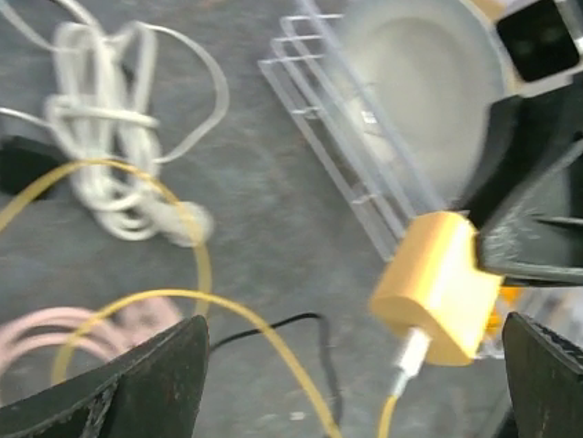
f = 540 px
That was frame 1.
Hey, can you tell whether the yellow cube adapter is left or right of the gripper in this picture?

Right

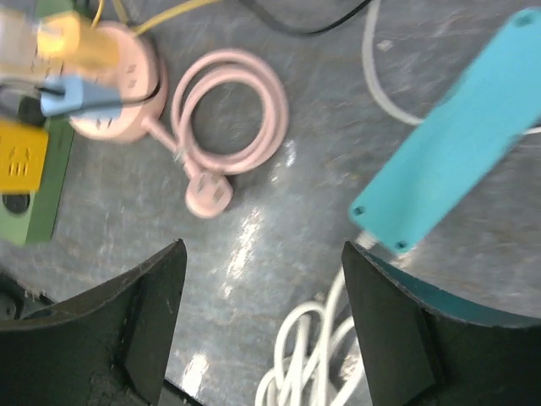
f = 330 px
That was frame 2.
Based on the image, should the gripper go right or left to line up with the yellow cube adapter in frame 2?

Left

